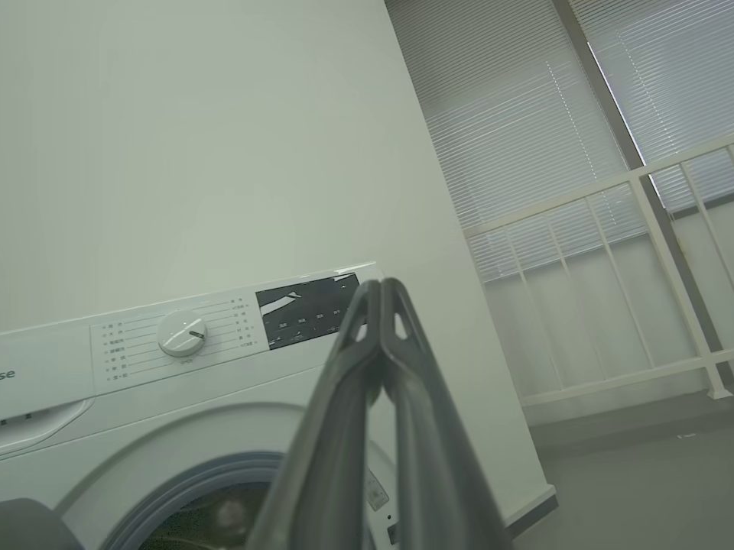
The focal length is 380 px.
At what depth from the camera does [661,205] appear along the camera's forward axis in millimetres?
1779

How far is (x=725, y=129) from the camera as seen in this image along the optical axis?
1617 millimetres

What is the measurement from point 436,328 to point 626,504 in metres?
0.831

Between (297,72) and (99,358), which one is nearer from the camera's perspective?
(99,358)

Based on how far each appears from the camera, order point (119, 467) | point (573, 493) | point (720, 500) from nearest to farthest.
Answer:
point (119, 467) → point (720, 500) → point (573, 493)

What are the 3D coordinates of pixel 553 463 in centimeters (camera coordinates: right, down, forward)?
(78.9, 80.5, 153.5)

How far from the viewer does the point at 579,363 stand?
1.979m

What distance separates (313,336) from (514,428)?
103.7 cm

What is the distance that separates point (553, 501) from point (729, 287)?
1.481m

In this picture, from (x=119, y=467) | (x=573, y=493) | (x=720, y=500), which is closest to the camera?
(x=119, y=467)

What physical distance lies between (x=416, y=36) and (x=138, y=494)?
7.244 feet

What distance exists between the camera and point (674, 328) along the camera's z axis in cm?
182.5

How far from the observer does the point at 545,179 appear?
1.693 m

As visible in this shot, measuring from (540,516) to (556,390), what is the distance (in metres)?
0.855

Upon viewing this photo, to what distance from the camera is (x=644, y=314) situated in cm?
184.9

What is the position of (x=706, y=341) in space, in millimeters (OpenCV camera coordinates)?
(1758, 348, 1763)

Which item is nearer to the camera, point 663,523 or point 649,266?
point 663,523

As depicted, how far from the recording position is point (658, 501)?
1.073 metres

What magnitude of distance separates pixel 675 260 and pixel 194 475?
2.295 m

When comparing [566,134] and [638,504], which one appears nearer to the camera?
[638,504]

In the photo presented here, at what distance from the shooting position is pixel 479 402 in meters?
1.237

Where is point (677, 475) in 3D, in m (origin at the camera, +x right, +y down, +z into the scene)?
(1.048, 0.684, 1.160)

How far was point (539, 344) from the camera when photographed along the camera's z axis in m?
1.972
